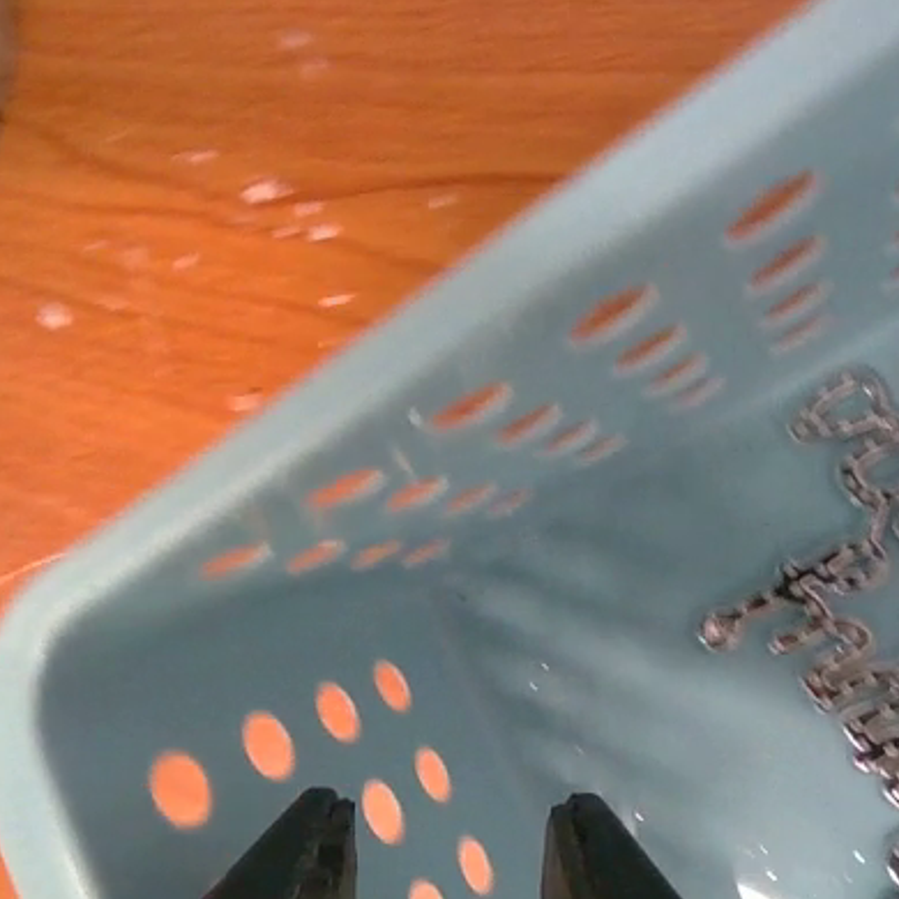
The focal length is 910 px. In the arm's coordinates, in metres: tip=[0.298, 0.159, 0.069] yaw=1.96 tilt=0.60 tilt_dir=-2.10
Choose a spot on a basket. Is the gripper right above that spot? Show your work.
Basket: pixel (429, 593)
Going straight down, the gripper lands at: (596, 711)
Gap right in the image ≈ -0.027 m
Gap up in the image ≈ 0.020 m
Image right, in the arm's axes = (cos(yaw), sin(yaw)) = (cos(1.96), sin(1.96)) = (-0.379, 0.925)
Image up, in the arm's axes = (-sin(yaw), cos(yaw)) = (-0.925, -0.379)
Move = gap right × image right + gap up × image up = -0.027 × (-0.379, 0.925) + 0.020 × (-0.925, -0.379) = (-0.008, -0.033) m
New position = tip + move = (0.298, 0.159) + (-0.008, -0.033) = (0.290, 0.126) m
Length of the move = √((-0.008)² + (-0.033)²) = 0.034 m
Lined up (within 0.02 m)? 0.034 ≥ 0.02, so no
